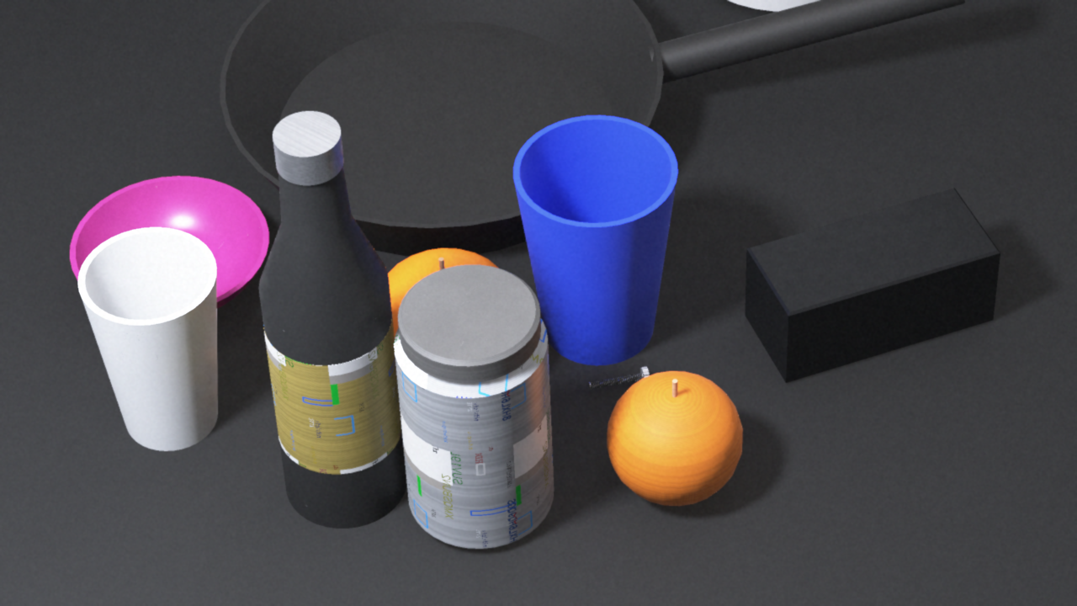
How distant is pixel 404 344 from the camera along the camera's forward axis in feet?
4.54

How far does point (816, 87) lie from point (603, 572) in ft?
1.21

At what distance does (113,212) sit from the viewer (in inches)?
63.20

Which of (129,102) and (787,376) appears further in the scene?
(129,102)

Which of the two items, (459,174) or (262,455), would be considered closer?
(262,455)

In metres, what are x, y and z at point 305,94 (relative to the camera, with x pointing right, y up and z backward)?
(-0.130, 0.116, -1.692)

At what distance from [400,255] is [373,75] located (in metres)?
0.14

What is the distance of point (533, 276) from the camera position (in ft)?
5.22

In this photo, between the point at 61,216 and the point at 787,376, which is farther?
the point at 61,216

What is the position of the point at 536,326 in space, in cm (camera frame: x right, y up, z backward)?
(-0.1, -1.1, -138.3)

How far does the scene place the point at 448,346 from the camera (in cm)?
137.4

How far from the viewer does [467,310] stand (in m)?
1.39

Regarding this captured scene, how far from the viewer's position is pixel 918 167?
164.1 centimetres

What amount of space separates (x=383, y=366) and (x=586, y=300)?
0.14m

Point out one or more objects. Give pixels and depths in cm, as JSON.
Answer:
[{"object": "bolt", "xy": [620, 380], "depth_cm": 152.8}, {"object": "jar", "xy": [474, 406], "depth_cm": 138.2}]

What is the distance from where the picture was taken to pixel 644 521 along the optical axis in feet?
4.82

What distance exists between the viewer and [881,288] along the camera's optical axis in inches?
59.34

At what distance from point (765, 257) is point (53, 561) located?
0.38m
